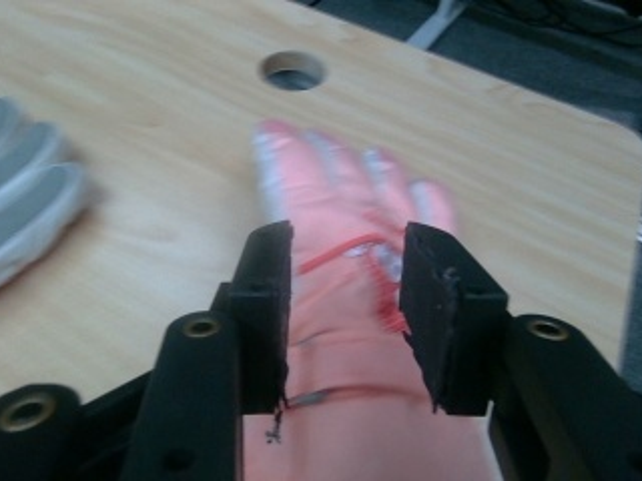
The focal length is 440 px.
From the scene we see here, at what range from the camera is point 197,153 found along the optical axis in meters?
0.267

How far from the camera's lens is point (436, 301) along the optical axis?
8.3 cm

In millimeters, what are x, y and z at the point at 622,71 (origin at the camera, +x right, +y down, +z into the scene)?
(984, -554, 1451)

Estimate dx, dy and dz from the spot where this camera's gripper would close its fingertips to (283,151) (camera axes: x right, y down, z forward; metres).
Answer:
(-0.022, -0.049, 0.093)

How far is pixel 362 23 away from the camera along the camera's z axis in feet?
4.868

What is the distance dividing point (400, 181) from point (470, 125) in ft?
0.374

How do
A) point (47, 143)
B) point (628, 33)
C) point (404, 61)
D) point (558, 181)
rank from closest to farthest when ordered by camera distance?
1. point (47, 143)
2. point (558, 181)
3. point (404, 61)
4. point (628, 33)

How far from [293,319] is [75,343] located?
0.350 feet

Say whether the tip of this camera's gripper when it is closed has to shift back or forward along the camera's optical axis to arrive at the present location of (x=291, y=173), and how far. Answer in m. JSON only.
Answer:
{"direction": "forward", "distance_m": 0.084}

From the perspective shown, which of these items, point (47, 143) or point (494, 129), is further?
point (494, 129)

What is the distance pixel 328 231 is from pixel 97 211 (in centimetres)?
13.8

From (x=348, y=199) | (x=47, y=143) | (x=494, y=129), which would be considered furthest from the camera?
(x=494, y=129)

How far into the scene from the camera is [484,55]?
143.4 cm

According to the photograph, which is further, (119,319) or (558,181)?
(558,181)

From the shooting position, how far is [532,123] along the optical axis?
1.027ft

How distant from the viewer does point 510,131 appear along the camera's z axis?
0.306m

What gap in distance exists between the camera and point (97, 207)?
0.779 feet

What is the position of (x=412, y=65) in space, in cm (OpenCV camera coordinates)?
(7.1, -13.6, 34.1)

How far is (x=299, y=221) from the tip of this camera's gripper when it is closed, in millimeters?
74

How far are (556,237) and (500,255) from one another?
0.131ft

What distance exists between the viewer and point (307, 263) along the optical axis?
0.176 meters

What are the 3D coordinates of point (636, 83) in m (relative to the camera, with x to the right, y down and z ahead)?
(1.006, -0.503, 1.419)

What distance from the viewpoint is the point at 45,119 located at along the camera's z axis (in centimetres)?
27.2

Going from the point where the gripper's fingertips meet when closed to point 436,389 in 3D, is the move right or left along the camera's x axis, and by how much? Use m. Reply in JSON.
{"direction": "right", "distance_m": 0.017}

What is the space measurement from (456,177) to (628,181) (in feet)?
0.380

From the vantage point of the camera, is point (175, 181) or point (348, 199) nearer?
point (348, 199)

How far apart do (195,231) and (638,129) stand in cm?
148.1
